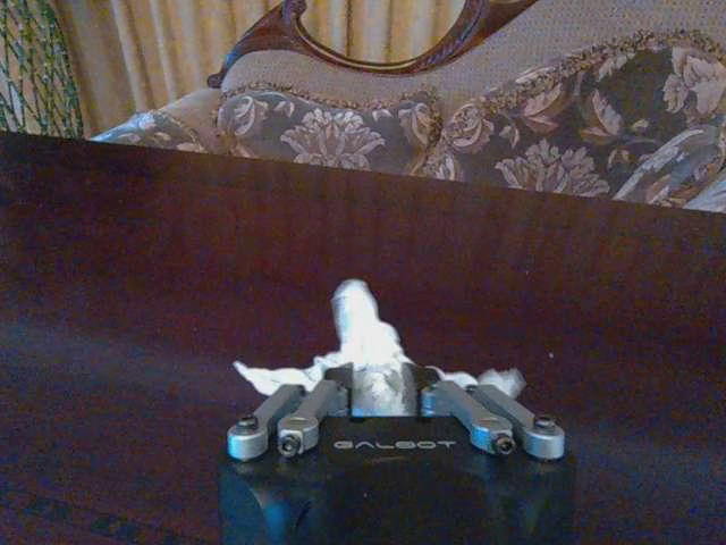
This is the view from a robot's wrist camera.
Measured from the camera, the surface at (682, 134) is 105.1 cm away.
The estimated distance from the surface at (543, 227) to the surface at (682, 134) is 95.5 cm.
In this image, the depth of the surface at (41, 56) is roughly 161.4 cm.
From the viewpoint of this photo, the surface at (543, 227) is 38.2 cm away.
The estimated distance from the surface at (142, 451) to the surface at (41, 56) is 197.3 cm.
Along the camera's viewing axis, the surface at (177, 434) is 21.5 cm out.
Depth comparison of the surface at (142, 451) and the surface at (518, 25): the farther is the surface at (518, 25).
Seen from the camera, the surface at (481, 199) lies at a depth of 42.1 cm.
